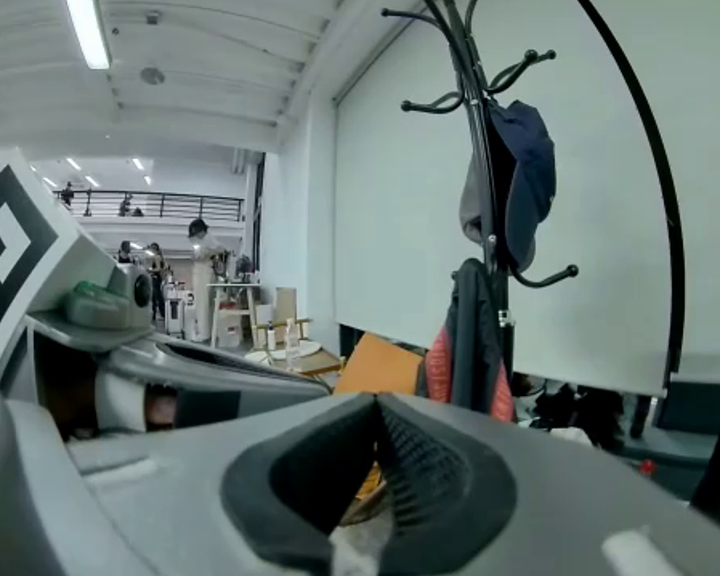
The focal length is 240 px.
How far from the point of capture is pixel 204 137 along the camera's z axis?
2226mm

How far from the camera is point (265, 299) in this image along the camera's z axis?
3245 mm

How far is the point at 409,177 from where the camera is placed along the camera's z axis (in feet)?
3.457

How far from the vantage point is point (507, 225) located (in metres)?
0.269

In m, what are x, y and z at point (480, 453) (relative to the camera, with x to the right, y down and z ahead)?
(0.034, 0.049, 0.059)

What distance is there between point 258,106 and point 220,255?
1.972 m

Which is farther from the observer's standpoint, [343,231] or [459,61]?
[343,231]

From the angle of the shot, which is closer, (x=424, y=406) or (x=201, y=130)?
(x=424, y=406)

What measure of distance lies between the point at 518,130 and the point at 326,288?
5.343 ft

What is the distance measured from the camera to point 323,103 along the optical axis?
1.729 m

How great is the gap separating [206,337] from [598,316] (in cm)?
363.5

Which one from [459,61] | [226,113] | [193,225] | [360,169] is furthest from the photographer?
[193,225]

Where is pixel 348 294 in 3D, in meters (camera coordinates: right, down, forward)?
(-0.076, 0.044, 1.617)

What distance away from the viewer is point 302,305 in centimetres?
185.2

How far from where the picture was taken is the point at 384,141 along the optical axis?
1.221 metres

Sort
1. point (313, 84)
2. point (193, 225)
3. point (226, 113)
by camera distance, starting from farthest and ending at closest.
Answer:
1. point (193, 225)
2. point (226, 113)
3. point (313, 84)

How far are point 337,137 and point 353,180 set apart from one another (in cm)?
55.7

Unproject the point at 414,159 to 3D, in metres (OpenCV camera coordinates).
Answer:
(0.250, -0.599, 1.020)

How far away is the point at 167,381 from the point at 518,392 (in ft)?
5.204

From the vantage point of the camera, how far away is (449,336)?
0.785ft

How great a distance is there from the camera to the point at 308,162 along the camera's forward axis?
1.711m

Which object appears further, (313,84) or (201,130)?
(201,130)

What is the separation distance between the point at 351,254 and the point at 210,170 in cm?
619.1
